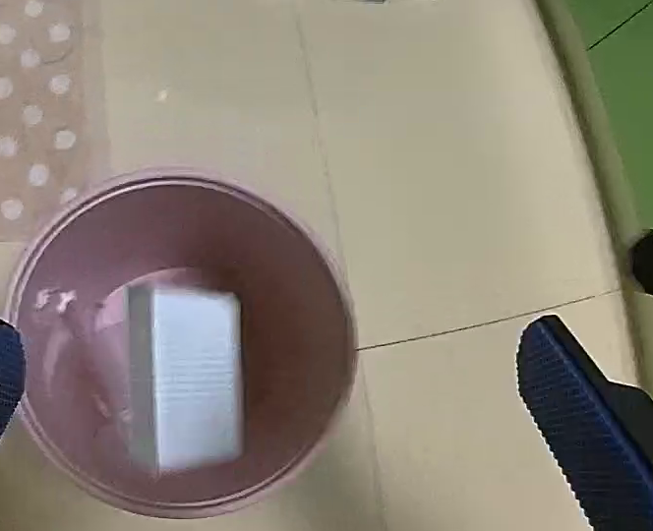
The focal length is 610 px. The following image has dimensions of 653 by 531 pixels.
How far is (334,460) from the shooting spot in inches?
26.15

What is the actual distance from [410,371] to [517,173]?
337 mm

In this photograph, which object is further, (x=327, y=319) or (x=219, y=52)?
(x=219, y=52)

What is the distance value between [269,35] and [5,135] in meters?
0.360

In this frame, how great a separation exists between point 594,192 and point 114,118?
72.1 cm

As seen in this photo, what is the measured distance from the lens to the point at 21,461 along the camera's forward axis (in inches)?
21.25

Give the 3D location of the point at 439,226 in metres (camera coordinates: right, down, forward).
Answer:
(0.146, -0.048, 0.778)

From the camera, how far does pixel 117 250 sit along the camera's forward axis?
44.3cm

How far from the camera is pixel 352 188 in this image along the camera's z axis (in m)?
0.743

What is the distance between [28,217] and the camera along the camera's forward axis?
1.937ft

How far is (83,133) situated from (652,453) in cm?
66.4

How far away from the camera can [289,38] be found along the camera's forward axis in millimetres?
755

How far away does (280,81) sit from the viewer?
73.7 cm

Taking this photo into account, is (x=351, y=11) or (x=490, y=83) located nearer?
(x=351, y=11)

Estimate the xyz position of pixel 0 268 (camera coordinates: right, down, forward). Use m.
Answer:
(-0.338, 0.014, 0.569)

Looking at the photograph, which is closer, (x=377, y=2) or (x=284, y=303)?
(x=284, y=303)

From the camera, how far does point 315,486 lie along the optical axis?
2.133ft

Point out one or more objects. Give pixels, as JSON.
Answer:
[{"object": "pink wastebasket", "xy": [182, 345]}]
